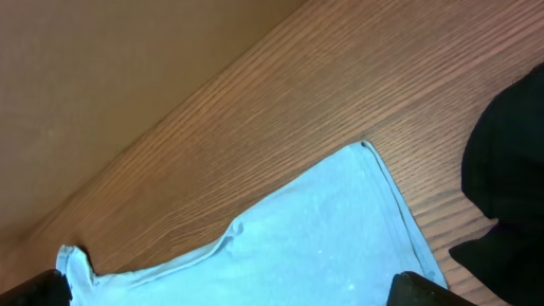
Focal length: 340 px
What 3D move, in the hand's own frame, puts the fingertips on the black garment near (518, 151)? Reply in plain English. Go 22.6cm right, 3.2cm down and 17.7cm forward.
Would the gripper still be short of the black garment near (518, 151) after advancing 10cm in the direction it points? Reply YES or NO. YES.
